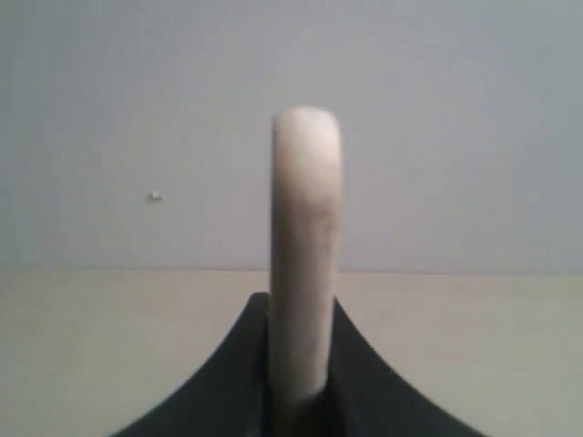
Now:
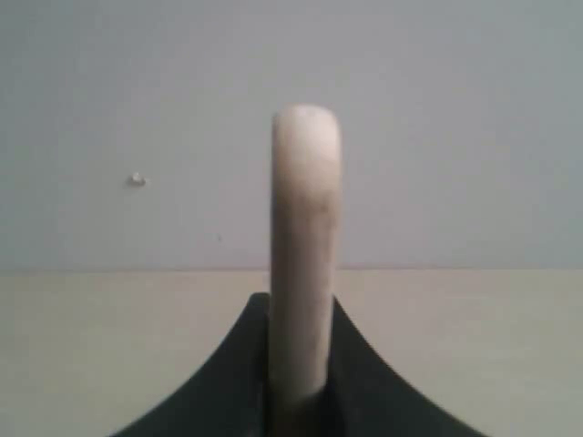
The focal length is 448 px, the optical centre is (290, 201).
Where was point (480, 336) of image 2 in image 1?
[412, 328]
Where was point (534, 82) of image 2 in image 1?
[460, 134]
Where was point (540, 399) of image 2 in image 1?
[443, 374]
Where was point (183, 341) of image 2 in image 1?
[191, 326]
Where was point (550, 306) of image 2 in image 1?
[472, 306]
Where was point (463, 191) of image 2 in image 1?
[411, 214]
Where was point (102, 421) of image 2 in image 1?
[131, 381]
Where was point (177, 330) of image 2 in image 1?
[187, 317]
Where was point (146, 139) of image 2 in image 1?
[165, 167]
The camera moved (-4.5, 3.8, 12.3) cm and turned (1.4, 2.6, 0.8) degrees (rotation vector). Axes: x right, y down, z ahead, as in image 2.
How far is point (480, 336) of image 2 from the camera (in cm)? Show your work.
In image 1: (412, 328)
Lens distortion: small
Without the rotation = (412, 328) rotated by (-1.4, -2.6, -0.8) degrees = (393, 337)
Parallax in x = 393 - 480 = -87 px
Pixels from centre = 393 - 290 = 103 px
Depth = (focal length · move right - pixels from centre · move ahead) / parallax = (448 · (-4.5) - 103 · 12.3) / (-87) = (-2016 - 1266.9) / (-87) = -3282.9 / (-87) = 37.7 cm
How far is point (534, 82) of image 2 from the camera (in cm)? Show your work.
In image 1: (460, 134)
Lens distortion: small
Without the rotation = (460, 134) rotated by (-1.4, -2.6, -0.8) degrees = (436, 144)
Parallax in x = 436 - 534 = -98 px
Pixels from centre = 436 - 290 = 146 px
Depth = (focal length · move right - pixels from centre · move ahead) / parallax = (448 · (-4.5) - 146 · 12.3) / (-98) = (-2016 - 1795.8) / (-98) = -3811.8 / (-98) = 38.9 cm
